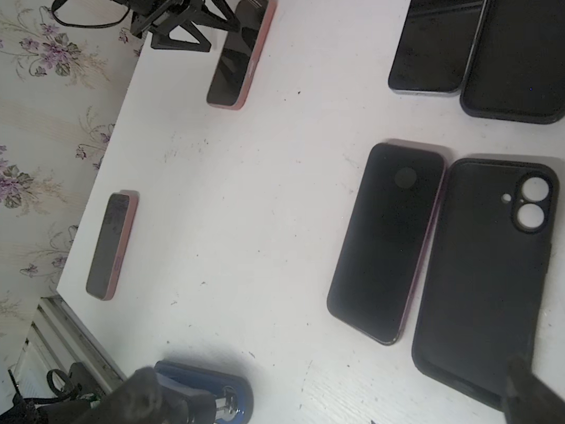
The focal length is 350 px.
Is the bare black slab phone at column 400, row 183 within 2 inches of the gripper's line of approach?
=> No.
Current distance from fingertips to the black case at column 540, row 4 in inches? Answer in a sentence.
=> From the end effector fingertips to the black case at column 540, row 4 it is 11.8 inches.
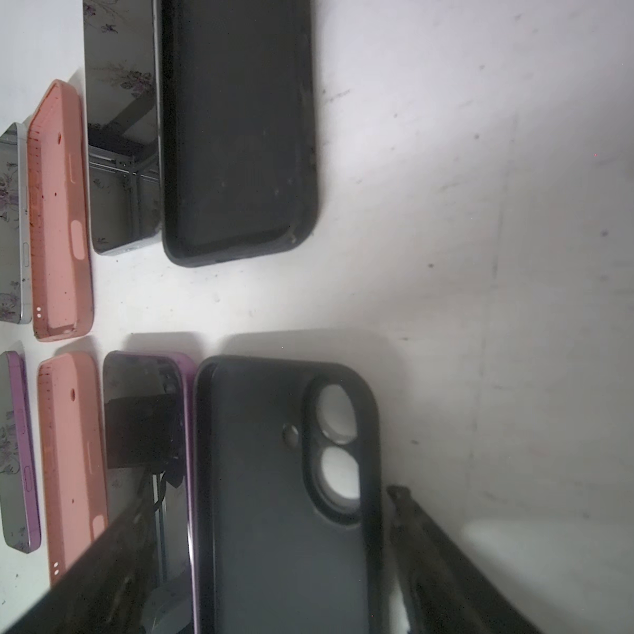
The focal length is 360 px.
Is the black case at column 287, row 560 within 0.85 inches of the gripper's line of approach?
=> No.
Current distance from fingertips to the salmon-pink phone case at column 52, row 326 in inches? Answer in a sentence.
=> From the end effector fingertips to the salmon-pink phone case at column 52, row 326 it is 8.8 inches.
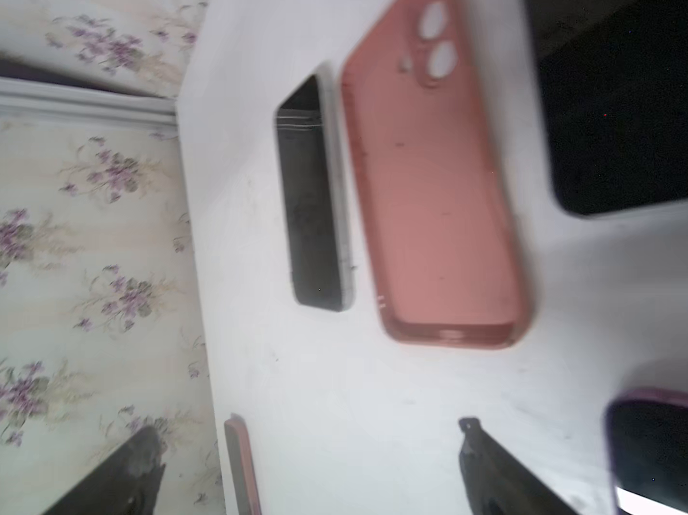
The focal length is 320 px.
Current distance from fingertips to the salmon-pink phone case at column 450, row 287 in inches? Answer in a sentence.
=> From the end effector fingertips to the salmon-pink phone case at column 450, row 287 it is 3.7 inches.
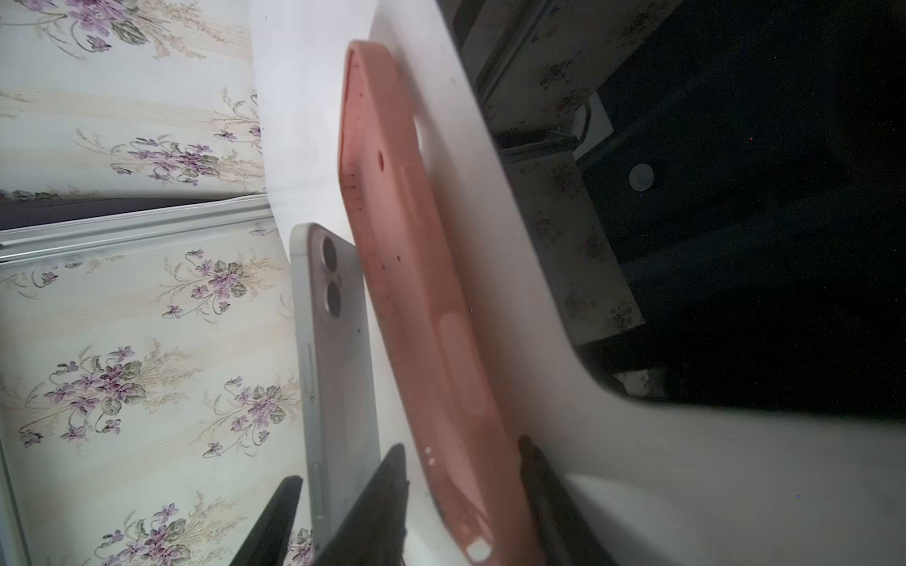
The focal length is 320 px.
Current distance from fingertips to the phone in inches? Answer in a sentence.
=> From the end effector fingertips to the phone it is 2.8 inches.
